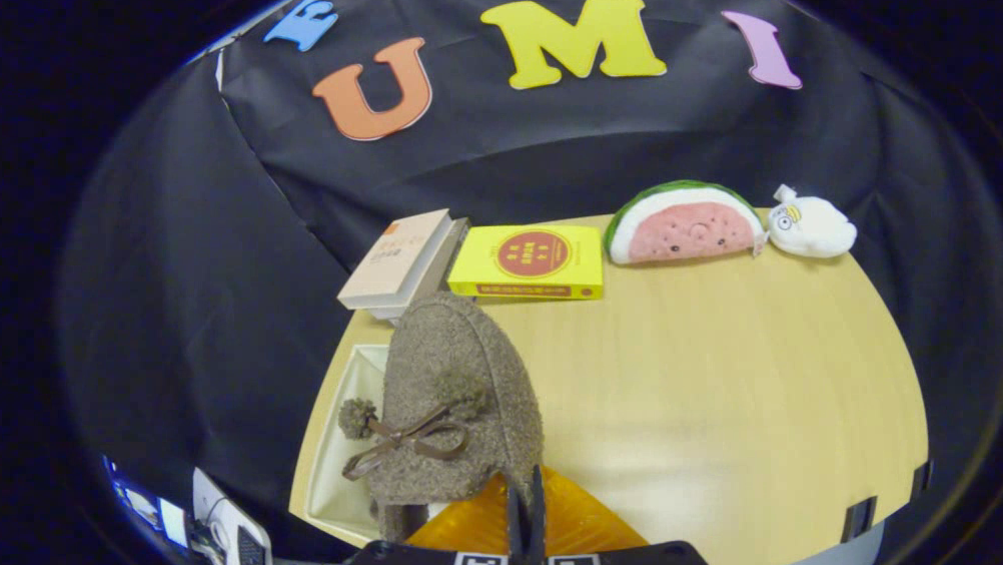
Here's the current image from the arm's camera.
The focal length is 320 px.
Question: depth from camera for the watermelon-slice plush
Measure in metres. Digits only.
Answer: 0.483

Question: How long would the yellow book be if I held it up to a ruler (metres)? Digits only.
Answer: 0.264

